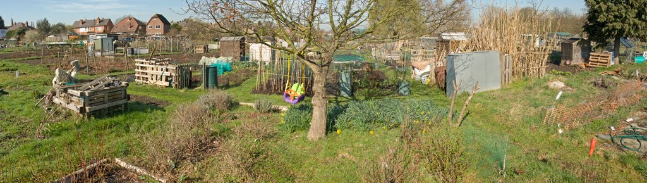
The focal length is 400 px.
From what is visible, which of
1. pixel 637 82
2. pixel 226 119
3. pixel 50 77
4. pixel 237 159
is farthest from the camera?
pixel 50 77

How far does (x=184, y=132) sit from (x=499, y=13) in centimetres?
1320

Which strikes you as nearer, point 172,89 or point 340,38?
point 340,38

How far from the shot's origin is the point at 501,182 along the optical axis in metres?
5.53

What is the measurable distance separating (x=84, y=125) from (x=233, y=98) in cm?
374

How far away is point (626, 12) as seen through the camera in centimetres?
2250

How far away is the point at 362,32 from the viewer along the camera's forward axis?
739 cm

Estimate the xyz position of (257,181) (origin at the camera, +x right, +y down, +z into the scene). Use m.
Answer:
(-0.96, 1.30, 5.86)

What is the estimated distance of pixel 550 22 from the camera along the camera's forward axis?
1612 centimetres

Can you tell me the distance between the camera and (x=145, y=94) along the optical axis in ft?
43.7

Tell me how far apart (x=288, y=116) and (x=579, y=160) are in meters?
5.20

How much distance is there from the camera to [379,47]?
29281mm

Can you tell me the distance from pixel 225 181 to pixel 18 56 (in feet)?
113

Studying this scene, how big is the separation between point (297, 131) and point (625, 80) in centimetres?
1387

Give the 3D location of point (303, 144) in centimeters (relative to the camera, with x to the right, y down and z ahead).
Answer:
(-37, 97, 745)

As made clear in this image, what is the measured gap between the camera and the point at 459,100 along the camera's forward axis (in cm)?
1194

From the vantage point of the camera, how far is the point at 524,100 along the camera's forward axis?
35.1 feet

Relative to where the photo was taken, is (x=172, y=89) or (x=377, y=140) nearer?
(x=377, y=140)

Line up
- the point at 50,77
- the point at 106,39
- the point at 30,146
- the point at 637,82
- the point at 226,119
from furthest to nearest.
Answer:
the point at 106,39 > the point at 50,77 > the point at 637,82 > the point at 226,119 > the point at 30,146

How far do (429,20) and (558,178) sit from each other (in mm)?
3668

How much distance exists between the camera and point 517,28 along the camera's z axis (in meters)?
15.5

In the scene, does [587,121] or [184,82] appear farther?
[184,82]

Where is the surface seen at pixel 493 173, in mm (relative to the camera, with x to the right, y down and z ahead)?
(2463, 1179, 5848)
